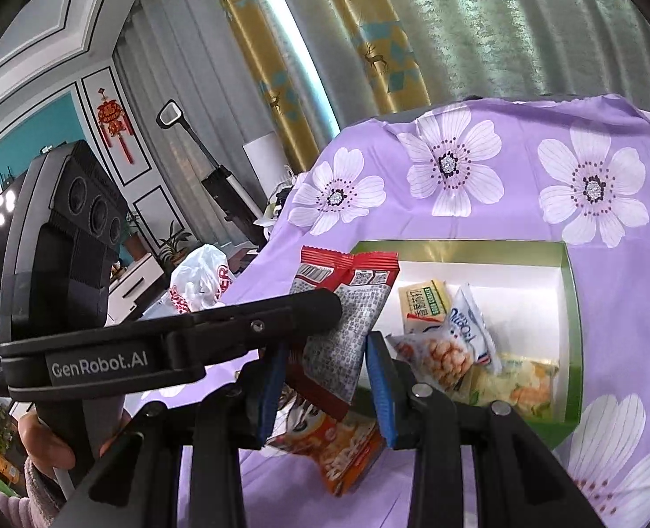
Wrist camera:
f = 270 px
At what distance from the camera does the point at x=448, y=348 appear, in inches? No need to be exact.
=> 6 in.
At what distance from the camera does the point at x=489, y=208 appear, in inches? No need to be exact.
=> 17 in.
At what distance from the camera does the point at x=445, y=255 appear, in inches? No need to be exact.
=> 12 in.
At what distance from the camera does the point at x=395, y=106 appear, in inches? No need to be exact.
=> 31 in.
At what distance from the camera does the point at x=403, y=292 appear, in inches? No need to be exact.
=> 12 in.
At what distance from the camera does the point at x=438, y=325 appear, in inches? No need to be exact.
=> 9 in.
